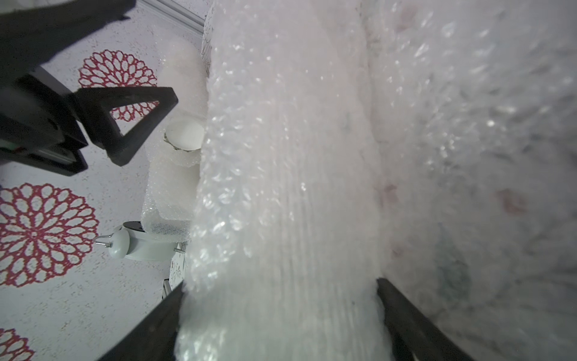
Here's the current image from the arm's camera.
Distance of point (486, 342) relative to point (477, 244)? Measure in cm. 3.3 centimetres
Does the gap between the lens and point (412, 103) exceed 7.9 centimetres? yes
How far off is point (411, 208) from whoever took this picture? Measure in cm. 10.1 centimetres
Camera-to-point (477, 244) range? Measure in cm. 8.0 centimetres
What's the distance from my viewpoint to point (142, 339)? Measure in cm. 6.2 centimetres
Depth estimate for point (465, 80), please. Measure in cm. 9.0 centimetres
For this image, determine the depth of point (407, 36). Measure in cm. 11.2 centimetres
